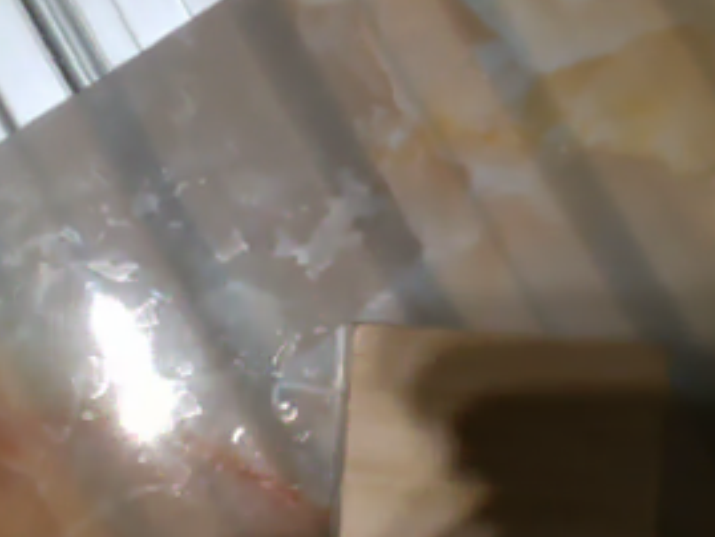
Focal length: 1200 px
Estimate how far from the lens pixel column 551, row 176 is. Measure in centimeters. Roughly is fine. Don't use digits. thirty centimetres
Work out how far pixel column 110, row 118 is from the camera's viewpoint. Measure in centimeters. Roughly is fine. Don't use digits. thirty centimetres
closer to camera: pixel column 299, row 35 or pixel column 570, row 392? pixel column 570, row 392
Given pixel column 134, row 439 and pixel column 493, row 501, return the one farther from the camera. pixel column 134, row 439
